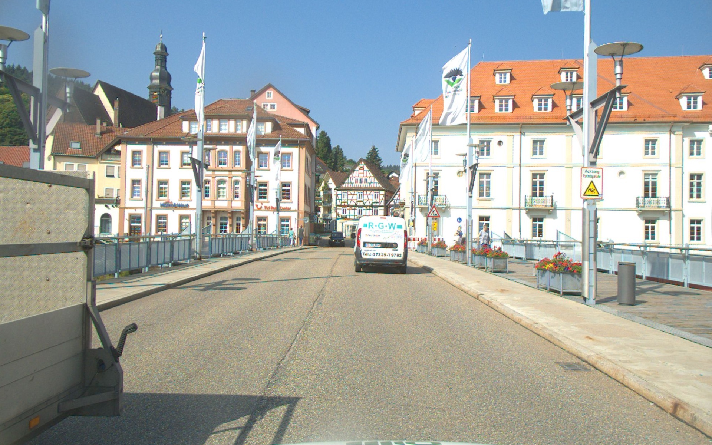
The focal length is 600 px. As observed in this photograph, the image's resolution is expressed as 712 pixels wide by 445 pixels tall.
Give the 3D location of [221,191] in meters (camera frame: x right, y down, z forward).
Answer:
(-14.50, -2.66, 62.13)

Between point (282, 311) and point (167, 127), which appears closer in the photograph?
point (282, 311)

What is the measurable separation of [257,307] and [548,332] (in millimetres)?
4758

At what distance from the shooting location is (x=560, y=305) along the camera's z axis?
435 inches

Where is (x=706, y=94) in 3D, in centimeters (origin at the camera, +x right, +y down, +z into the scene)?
(2992, -1032, 5200)

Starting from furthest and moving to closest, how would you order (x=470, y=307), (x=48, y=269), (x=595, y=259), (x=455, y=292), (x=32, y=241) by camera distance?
1. (x=595, y=259)
2. (x=455, y=292)
3. (x=470, y=307)
4. (x=48, y=269)
5. (x=32, y=241)

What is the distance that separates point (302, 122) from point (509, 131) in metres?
24.0

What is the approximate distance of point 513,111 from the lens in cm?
5279

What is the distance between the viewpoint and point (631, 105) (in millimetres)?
51668

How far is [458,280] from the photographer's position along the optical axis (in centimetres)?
1594

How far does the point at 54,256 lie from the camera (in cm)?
380

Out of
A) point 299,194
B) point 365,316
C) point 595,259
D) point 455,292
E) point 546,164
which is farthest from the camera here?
point 299,194

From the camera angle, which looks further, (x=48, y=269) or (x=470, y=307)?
(x=470, y=307)

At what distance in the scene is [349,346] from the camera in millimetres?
7346

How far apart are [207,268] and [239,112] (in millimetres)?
46565

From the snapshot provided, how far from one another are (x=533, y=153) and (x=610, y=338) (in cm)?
5332

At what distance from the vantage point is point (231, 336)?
767 centimetres

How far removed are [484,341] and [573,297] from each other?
17.1ft

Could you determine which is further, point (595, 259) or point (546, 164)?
point (546, 164)

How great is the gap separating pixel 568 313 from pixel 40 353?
337 inches

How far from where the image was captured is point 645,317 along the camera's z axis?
9.66m

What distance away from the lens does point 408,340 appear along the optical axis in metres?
7.73

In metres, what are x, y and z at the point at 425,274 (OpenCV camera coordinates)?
(2.01, 1.69, 18.94)
